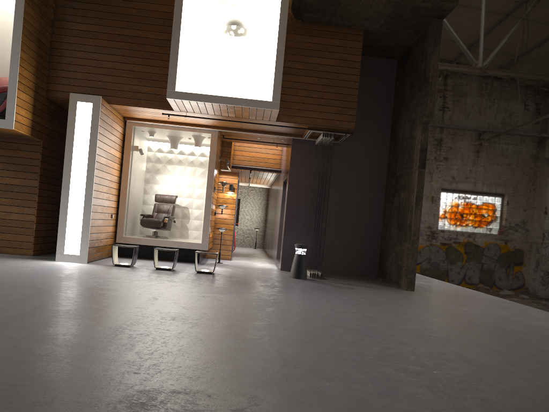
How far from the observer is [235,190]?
1235 centimetres

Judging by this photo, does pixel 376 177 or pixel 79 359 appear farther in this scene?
pixel 376 177

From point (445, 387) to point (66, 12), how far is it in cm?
942

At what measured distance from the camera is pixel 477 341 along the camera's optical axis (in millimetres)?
4905

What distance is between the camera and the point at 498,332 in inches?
217

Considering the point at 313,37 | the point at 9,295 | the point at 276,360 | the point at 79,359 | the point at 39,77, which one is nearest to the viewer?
the point at 79,359

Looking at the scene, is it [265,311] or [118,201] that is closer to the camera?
[265,311]

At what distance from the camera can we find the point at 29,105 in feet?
27.8

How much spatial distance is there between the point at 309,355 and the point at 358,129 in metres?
8.08

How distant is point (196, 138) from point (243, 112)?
2.39 metres

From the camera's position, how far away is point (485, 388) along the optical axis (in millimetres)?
3315

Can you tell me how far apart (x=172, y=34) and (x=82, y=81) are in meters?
2.16

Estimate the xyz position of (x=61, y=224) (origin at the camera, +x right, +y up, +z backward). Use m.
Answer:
(-3.90, 0.10, -8.69)

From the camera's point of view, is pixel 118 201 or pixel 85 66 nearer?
pixel 85 66

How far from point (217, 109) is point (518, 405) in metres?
7.18

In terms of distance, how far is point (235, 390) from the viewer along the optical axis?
2827 millimetres

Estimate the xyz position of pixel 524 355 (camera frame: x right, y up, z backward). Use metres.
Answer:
(2.33, -1.18, -4.43)

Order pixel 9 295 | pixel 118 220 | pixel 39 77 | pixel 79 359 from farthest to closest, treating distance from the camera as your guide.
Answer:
pixel 118 220, pixel 39 77, pixel 9 295, pixel 79 359

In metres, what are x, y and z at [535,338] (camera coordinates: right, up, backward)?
(2.93, -1.23, -5.34)

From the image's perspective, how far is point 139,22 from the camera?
9.21 meters

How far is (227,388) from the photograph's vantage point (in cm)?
285

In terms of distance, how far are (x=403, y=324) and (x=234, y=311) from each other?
6.40 feet

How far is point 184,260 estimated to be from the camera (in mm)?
10771
